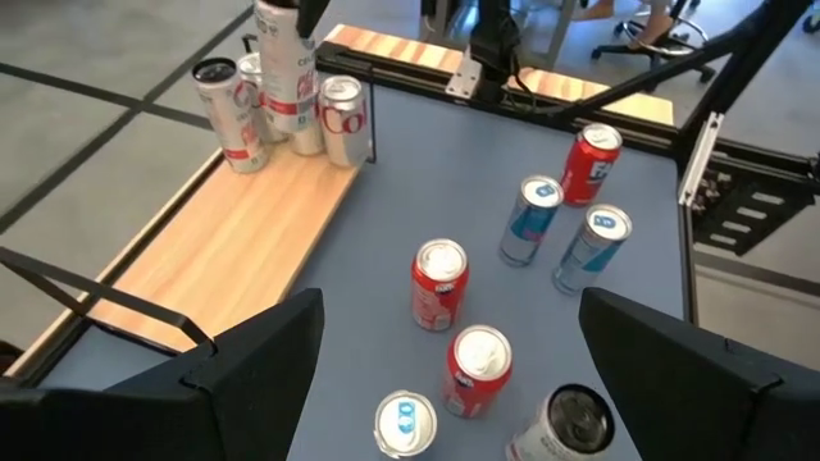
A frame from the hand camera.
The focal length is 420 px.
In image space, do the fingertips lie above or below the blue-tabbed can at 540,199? below
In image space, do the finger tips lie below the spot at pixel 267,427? no
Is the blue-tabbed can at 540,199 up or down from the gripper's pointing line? down
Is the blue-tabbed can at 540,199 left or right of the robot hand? right
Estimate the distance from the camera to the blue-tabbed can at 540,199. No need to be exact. 0.50 metres
